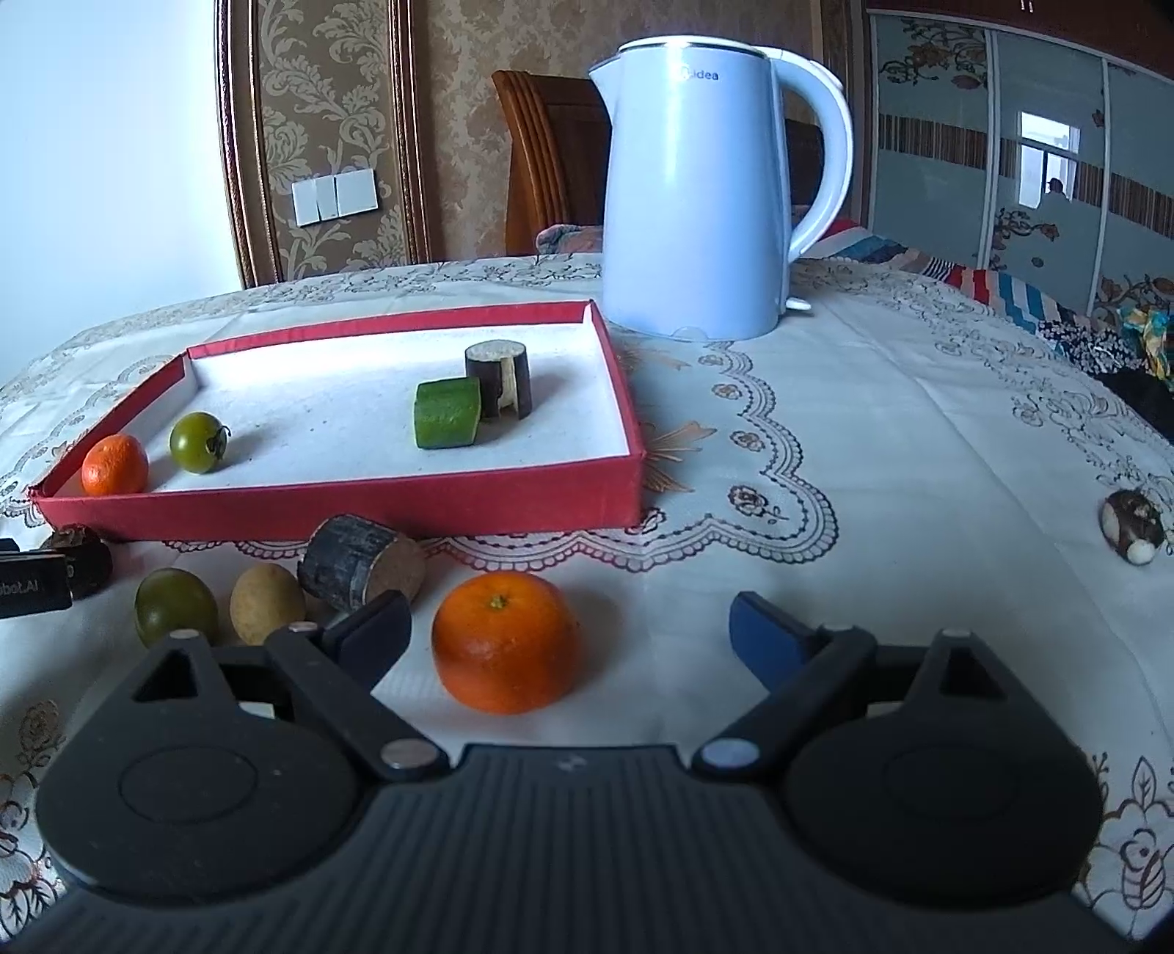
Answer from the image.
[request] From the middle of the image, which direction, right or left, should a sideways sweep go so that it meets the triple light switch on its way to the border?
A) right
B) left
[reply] B
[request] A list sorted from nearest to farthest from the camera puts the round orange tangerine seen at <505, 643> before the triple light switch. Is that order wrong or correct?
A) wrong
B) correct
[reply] B
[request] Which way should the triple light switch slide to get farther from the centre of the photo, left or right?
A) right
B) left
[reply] B
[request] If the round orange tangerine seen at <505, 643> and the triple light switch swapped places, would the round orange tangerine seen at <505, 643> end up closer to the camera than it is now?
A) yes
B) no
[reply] B
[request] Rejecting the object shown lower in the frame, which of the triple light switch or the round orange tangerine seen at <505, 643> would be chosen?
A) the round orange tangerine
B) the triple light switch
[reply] B
